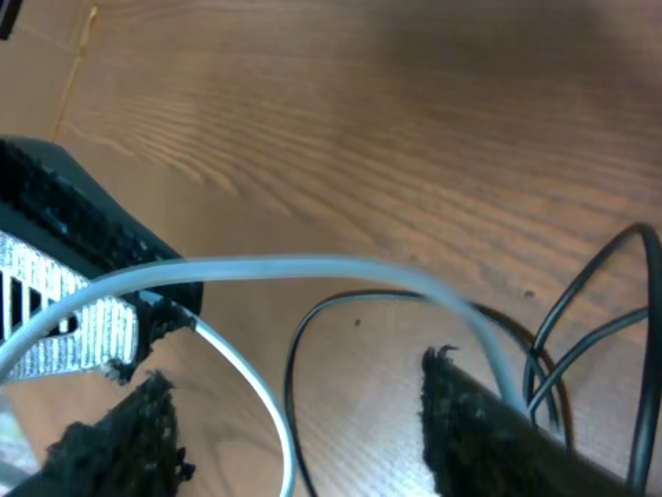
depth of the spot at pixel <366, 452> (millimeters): 314
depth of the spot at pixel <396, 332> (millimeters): 316
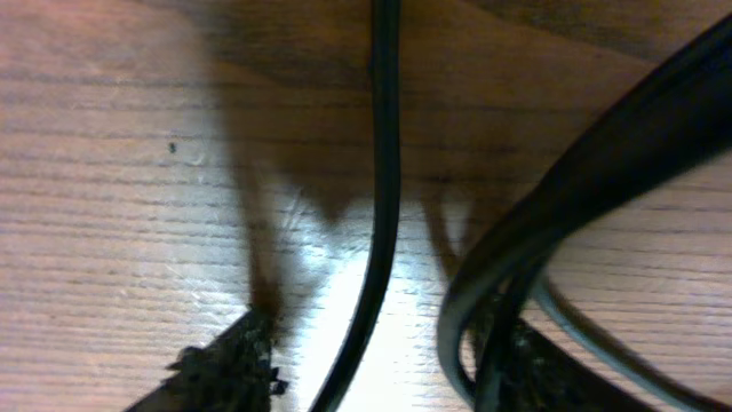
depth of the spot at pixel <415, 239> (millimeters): 85
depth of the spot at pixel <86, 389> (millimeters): 110
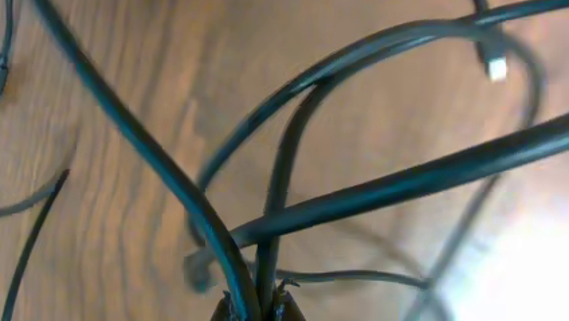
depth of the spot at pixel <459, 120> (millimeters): 249
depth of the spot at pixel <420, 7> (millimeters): 250
